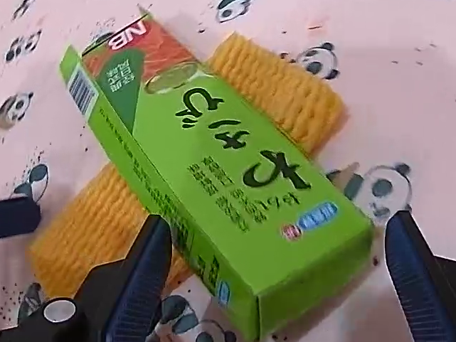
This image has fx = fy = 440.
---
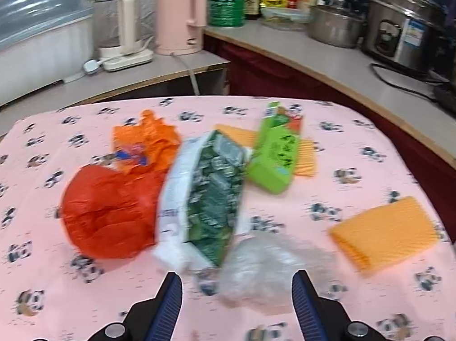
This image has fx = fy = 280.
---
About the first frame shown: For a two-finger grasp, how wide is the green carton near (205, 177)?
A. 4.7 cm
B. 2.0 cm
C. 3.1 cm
A
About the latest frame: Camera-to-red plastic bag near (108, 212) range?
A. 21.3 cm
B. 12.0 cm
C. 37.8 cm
A
